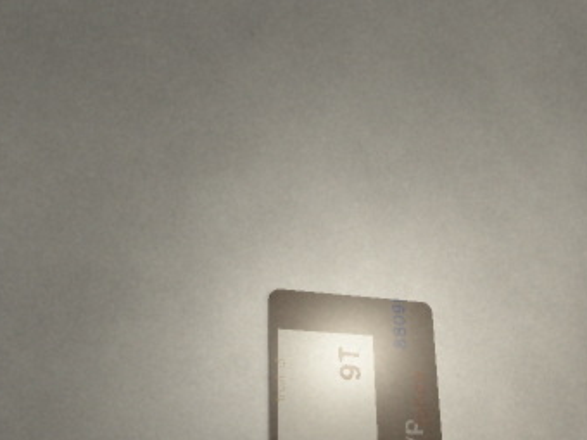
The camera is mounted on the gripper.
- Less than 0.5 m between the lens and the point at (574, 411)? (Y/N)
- Y.
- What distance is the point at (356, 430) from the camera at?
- 0.164 m.
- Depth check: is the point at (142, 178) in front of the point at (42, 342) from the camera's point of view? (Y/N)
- N.
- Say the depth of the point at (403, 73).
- 0.219 m.
